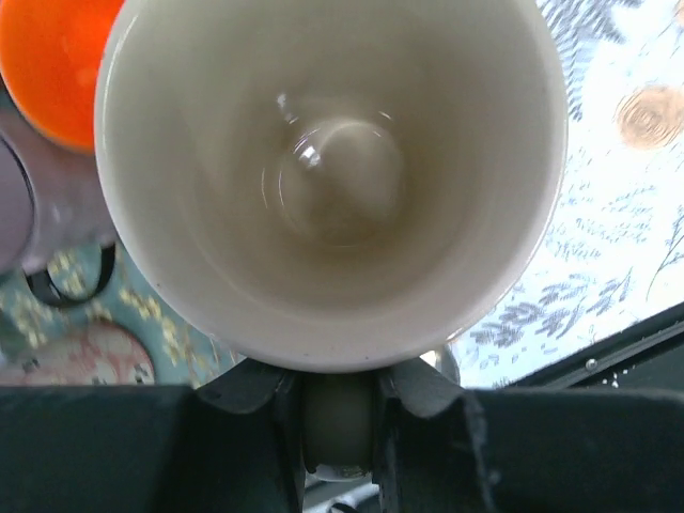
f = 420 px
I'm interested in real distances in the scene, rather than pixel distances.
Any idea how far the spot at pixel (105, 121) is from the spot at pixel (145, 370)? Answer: 28.1 cm
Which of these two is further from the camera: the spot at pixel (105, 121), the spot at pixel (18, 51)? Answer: the spot at pixel (18, 51)
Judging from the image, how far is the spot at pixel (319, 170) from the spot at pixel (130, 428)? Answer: 12.5 cm
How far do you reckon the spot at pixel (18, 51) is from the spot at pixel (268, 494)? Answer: 23.7 cm
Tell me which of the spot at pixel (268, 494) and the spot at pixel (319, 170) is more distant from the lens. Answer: the spot at pixel (319, 170)
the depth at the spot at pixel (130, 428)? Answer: 3.2 cm
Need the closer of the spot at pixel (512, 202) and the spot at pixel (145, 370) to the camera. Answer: the spot at pixel (512, 202)
